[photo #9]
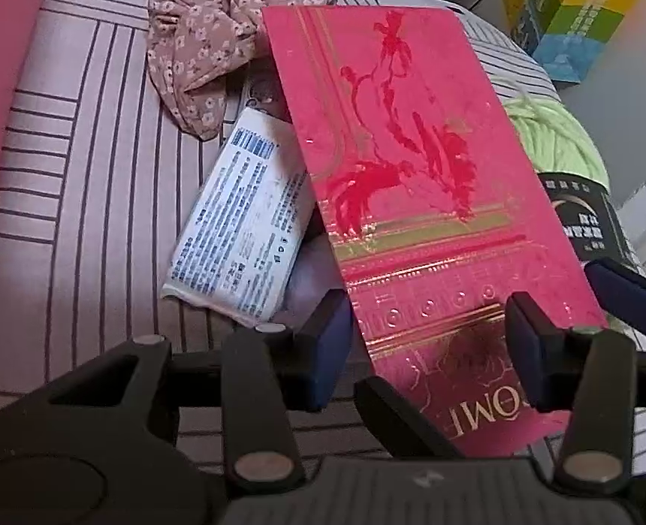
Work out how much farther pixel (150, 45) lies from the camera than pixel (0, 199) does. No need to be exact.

0.05 metres

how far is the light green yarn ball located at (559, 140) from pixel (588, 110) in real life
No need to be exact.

0.57 metres

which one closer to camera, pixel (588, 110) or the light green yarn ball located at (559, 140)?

the light green yarn ball located at (559, 140)

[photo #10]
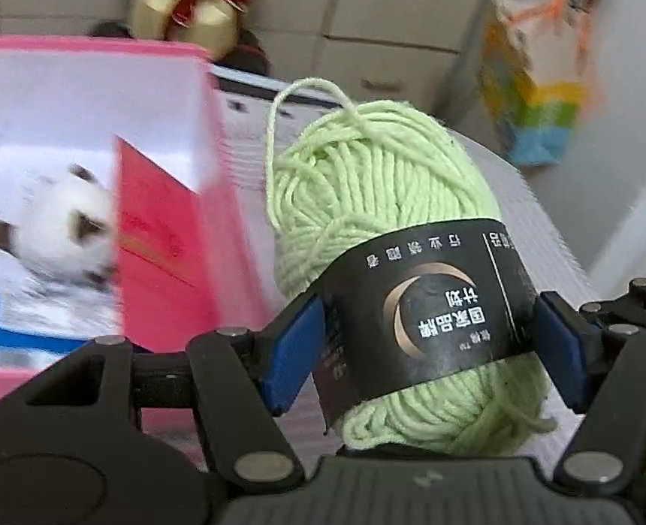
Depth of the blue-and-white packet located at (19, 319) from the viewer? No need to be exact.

0.31 metres

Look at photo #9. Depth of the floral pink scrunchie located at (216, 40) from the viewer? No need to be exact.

0.22 metres

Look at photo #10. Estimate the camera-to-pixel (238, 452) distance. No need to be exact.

0.07 metres

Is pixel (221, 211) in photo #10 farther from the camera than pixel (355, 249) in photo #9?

yes

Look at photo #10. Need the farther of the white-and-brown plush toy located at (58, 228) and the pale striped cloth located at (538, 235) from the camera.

the pale striped cloth

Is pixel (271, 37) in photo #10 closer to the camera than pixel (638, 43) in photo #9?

no

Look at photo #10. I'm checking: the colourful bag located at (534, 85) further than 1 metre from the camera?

no

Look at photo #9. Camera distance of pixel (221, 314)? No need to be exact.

0.21 metres

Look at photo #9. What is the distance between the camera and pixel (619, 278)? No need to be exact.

0.17 metres

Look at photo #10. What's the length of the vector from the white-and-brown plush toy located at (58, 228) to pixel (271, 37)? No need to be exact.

0.89 metres

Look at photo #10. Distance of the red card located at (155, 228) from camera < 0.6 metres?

yes

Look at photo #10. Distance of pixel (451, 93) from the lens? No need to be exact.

1.31 metres

